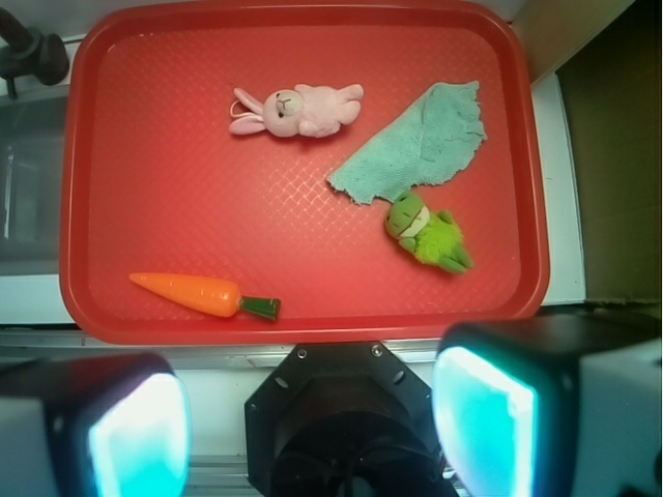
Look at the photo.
[INFO] the cloth at [425, 140] to the tray at [93, 186] straight line: 29.3 cm
[INFO] the spot at [632, 136] depth value: 24.8 cm
[INFO] camera-to-cloth at [425, 140] distance: 29.3 cm
[INFO] Distance (the spot at [169, 314], the spot at [655, 246]): 39.5 cm
[INFO] sensor-to-tray at [93, 186] distance: 29.1 cm
[INFO] the spot at [285, 233] distance from lens: 29.1 cm
[INFO] lens-to-spot at [169, 314] distance: 28.3 cm
[INFO] depth to the spot at [516, 206]: 29.6 cm
